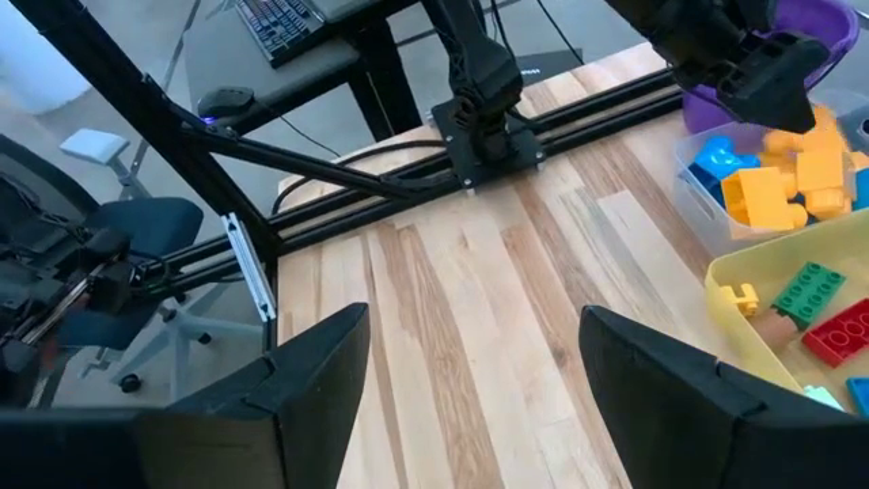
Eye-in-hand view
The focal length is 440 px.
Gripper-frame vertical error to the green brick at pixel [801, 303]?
0.138 m down

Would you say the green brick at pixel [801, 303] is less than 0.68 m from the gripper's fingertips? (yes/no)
yes

